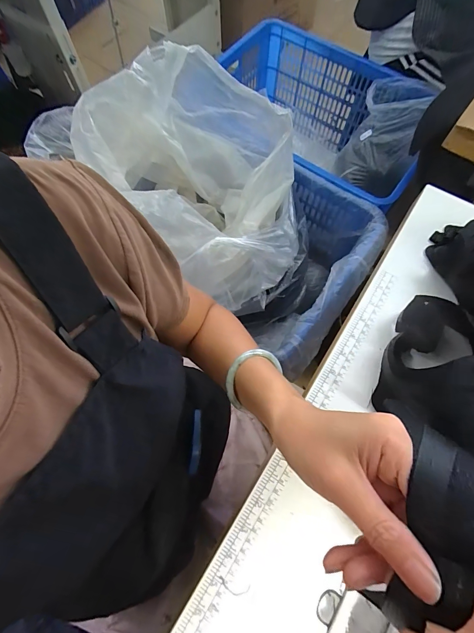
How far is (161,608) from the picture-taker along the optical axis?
42.9 centimetres

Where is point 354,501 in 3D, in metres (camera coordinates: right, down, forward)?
(0.062, 0.097, 0.165)

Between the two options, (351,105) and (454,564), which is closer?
(454,564)

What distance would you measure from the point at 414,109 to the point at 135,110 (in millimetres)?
627

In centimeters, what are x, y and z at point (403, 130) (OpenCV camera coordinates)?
(40.6, -45.3, 76.3)

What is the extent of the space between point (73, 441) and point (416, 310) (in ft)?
1.15

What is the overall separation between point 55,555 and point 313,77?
3.821 feet

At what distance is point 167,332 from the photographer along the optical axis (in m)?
0.33

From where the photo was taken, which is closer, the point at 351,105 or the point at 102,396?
the point at 102,396

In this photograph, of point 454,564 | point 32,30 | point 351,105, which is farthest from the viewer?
point 32,30

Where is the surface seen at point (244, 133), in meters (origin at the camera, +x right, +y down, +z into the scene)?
(0.016, -0.402, 0.690)

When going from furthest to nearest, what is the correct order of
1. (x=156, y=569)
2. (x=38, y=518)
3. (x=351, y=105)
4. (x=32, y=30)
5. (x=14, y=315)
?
(x=32, y=30) → (x=351, y=105) → (x=156, y=569) → (x=38, y=518) → (x=14, y=315)

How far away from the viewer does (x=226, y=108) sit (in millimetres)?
665

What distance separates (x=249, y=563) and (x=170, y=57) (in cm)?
77.7

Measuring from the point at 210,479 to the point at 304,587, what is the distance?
226mm

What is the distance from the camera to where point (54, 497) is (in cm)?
19.5

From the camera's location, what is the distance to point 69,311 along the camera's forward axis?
0.623ft

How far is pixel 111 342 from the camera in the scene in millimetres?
210

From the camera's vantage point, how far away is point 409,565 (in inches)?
5.77

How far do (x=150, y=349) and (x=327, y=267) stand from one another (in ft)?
2.04

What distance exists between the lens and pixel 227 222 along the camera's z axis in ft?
2.04

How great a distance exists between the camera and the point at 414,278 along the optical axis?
397 millimetres

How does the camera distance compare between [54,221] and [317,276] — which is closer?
[54,221]
